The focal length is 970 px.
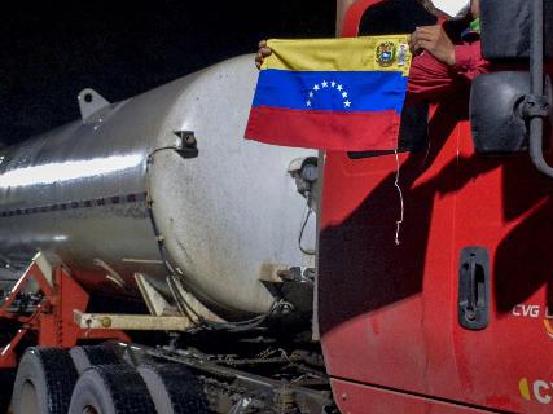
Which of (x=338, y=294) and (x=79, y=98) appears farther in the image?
(x=79, y=98)

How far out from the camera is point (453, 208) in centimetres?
320

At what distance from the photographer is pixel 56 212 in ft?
25.4

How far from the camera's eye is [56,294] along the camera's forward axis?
7.72 metres

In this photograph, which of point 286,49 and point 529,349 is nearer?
point 529,349

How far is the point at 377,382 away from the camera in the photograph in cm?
357

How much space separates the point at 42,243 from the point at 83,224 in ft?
4.05

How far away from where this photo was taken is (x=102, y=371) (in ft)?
18.5

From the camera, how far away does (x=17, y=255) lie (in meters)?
9.16

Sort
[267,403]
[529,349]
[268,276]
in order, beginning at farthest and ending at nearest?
[268,276] → [267,403] → [529,349]

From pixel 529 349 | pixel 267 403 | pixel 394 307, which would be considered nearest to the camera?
pixel 529 349

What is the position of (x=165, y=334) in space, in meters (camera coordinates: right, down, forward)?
(-0.78, 0.90, 6.86)

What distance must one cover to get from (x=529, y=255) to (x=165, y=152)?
10.9 ft

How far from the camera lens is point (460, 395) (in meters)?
3.10

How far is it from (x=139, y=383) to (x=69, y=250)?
2.26 metres

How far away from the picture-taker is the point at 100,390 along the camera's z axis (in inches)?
218

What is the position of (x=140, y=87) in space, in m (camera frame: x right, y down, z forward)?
(-3.73, -3.29, 26.61)

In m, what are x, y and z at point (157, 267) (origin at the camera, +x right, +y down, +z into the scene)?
(-0.75, 0.38, 6.14)

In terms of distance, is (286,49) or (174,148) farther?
(174,148)

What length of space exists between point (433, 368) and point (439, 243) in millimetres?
415

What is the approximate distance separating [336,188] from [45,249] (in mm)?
4719

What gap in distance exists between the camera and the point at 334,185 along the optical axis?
392 cm

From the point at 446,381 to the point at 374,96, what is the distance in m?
1.00
